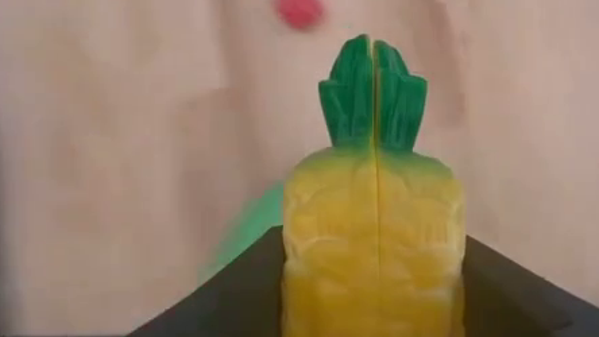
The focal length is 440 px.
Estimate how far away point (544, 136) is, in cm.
24.6
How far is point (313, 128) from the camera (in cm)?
27.0
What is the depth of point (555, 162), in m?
0.244
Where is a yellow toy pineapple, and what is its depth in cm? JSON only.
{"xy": [373, 278], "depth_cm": 8.4}
